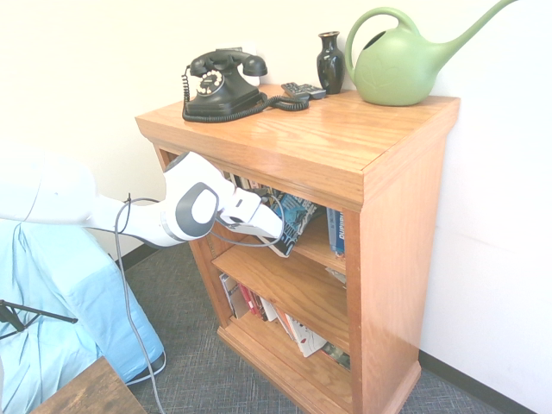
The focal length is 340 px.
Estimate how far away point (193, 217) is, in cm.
62.7
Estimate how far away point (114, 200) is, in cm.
64.8
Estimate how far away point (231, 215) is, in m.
0.715
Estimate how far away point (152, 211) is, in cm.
68.8
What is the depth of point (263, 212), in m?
0.714
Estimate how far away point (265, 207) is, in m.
0.719
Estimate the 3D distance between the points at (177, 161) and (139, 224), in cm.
14.7
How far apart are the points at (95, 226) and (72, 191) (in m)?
0.139
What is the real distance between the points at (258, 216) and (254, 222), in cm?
1.7
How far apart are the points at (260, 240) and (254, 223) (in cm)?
14.3
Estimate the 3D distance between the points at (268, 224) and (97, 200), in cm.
32.3
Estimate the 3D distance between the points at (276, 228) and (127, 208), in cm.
30.0
